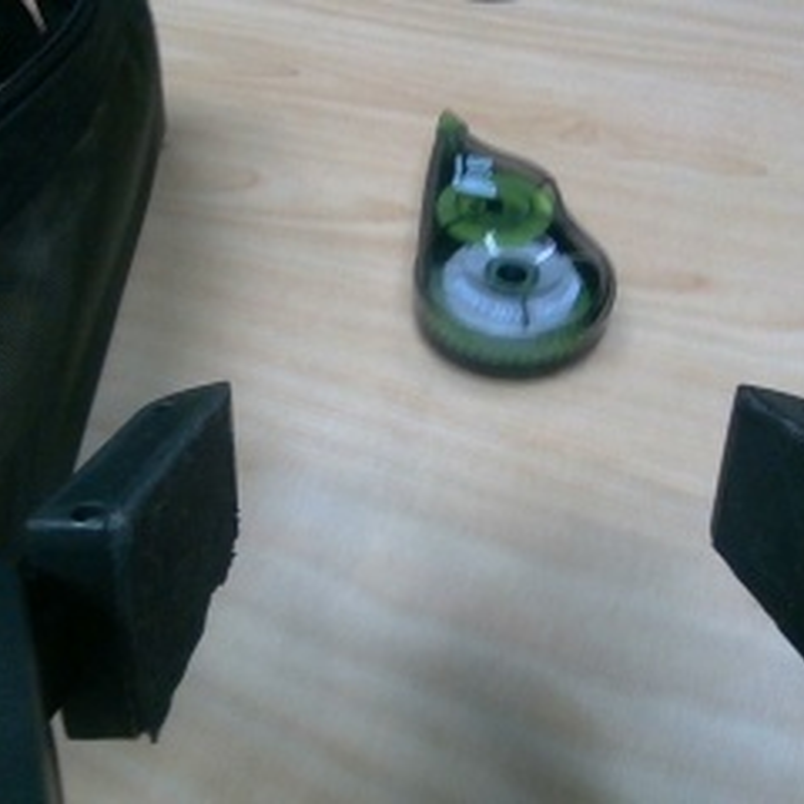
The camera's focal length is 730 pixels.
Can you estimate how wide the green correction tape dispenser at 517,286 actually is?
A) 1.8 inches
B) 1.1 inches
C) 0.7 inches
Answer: A)
